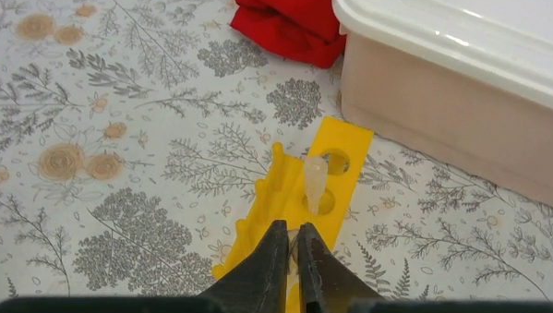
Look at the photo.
Along the depth axis, the spot at x=316, y=59 lies beyond the spot at x=186, y=185 by 59 mm.
Looking at the spot at x=210, y=247 and the spot at x=290, y=126, what sits nearer the lens is the spot at x=210, y=247.
Between the spot at x=30, y=266 and the spot at x=99, y=23, the one more in the foreground is the spot at x=30, y=266.
The photo places the spot at x=169, y=198 at a depth of 358 mm.
The distance of the spot at x=210, y=247 from the spot at x=30, y=266 is about 147 mm.
The distance separating the spot at x=99, y=23 and the spot at x=316, y=59 is roughly 248 mm.
